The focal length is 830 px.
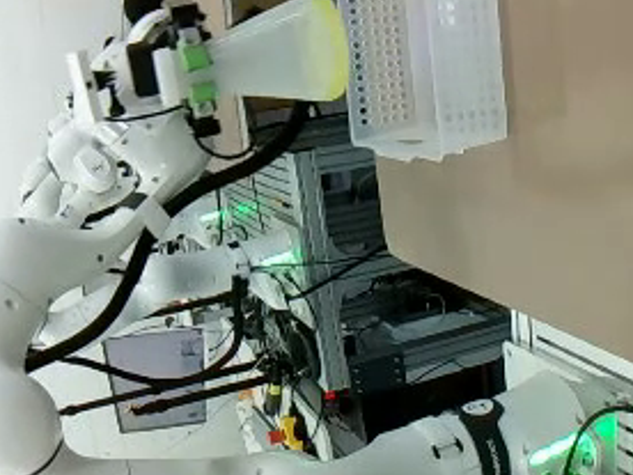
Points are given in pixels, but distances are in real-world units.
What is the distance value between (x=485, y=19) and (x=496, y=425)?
1.462 feet

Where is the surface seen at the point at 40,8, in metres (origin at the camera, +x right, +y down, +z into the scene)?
(-1.482, -1.209, 4.175)

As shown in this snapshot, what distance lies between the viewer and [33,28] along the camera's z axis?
164.33 inches

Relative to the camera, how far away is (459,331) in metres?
2.21

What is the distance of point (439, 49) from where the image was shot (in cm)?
68.8

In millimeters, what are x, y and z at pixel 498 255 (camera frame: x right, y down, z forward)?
(174, 17, 786)

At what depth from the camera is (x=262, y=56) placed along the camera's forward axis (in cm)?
74.2

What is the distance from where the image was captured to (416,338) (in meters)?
2.18

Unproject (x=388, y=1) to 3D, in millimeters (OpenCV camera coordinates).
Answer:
(73, -252, 867)

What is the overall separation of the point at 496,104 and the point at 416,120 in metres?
0.18

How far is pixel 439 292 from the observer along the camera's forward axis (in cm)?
238.2

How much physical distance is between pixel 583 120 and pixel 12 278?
1.954ft

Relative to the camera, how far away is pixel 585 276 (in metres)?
0.66

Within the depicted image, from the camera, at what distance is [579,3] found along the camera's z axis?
597mm

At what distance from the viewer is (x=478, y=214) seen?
811mm

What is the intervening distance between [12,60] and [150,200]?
11.879 feet

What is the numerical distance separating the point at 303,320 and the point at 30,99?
2.85 meters

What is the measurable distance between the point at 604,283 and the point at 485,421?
12.24 inches
